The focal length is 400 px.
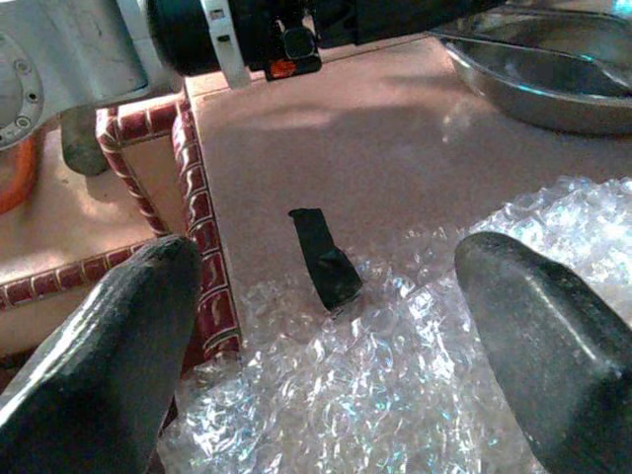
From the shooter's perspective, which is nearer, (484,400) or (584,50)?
(484,400)

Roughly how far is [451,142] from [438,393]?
0.442ft

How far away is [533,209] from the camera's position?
5.03 inches

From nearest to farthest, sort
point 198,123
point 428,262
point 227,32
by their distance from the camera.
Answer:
1. point 428,262
2. point 227,32
3. point 198,123

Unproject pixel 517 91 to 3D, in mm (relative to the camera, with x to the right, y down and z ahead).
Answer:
(102, -70, 195)

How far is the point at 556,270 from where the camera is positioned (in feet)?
0.231

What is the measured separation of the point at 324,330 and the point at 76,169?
36.0 cm

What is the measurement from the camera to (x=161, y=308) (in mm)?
74

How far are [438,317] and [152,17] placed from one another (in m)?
0.169

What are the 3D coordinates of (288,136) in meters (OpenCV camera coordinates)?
(-0.013, -0.054, 0.223)

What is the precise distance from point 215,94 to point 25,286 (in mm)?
220

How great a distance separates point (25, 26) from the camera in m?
0.164

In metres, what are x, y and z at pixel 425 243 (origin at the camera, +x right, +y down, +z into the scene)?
(0.045, 0.004, 0.159)

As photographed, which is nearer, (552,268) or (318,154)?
(552,268)

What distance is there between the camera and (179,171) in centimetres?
22.3

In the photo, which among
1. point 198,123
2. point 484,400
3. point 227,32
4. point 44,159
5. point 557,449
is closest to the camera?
point 557,449

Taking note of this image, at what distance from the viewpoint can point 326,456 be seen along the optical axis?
106mm

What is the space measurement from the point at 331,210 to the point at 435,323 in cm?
7.8

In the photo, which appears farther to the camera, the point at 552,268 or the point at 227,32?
the point at 227,32

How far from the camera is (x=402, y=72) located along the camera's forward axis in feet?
0.813

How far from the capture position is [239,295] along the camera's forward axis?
0.159 meters

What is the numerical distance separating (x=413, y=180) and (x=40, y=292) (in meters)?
0.303

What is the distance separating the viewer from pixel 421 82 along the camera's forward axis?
9.39 inches
